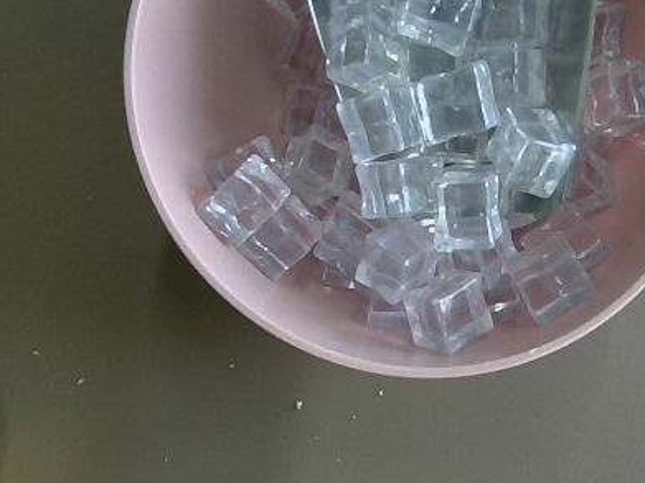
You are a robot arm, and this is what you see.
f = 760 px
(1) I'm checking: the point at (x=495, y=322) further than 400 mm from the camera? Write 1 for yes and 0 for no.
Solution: 0
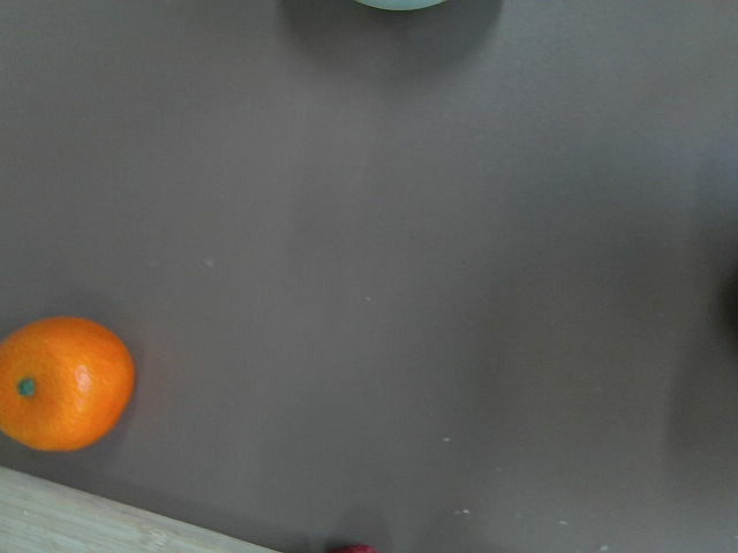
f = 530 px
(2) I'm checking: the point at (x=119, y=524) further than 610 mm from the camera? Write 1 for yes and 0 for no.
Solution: 0
